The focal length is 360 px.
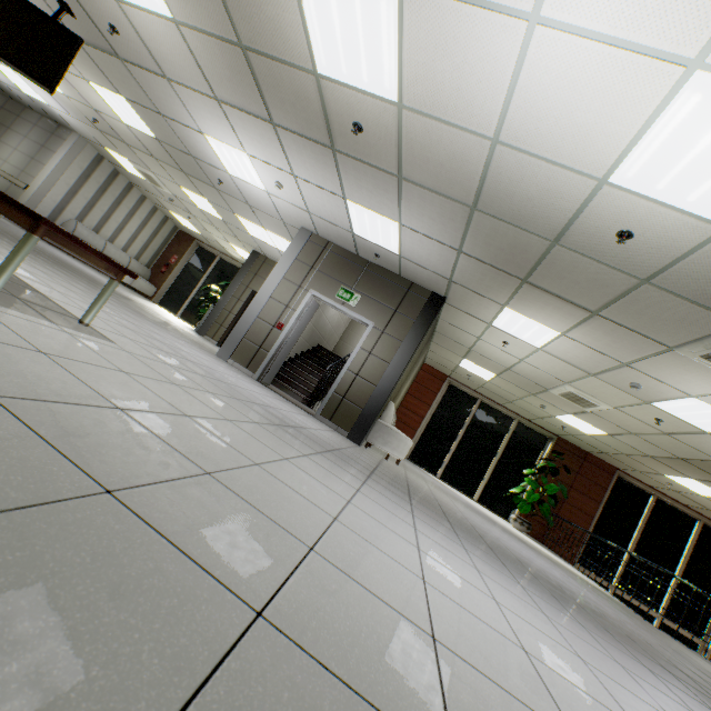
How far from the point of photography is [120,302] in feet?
20.4

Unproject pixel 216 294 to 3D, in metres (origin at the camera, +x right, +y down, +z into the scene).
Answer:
(-5.32, -2.31, 13.57)

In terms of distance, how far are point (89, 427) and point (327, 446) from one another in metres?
3.06

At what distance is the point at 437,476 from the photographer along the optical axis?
39.9 feet

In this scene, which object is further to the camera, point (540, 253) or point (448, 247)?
point (448, 247)

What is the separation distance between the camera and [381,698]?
0.79 meters

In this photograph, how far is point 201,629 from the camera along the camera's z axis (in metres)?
0.69

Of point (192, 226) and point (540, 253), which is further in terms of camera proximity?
point (192, 226)

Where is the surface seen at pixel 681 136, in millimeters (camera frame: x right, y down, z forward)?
(2263, -1522, 2467)

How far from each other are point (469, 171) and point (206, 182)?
23.1 feet

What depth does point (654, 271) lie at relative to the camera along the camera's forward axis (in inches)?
143

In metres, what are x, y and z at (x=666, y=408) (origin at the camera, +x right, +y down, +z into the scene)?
(5.33, 0.91, 6.10)

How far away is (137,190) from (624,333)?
15439 millimetres

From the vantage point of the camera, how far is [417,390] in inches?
503

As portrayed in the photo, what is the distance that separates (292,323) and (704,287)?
601 centimetres

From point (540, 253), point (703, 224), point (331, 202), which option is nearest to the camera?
point (703, 224)

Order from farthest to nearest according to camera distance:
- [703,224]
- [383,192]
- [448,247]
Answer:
[448,247] > [383,192] > [703,224]

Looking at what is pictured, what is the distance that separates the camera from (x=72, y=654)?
20.4 inches

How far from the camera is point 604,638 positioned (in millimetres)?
2832

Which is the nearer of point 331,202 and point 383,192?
point 383,192

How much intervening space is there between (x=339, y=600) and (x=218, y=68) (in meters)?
5.81

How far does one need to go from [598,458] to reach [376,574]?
1306cm

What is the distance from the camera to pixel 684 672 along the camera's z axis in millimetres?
3480
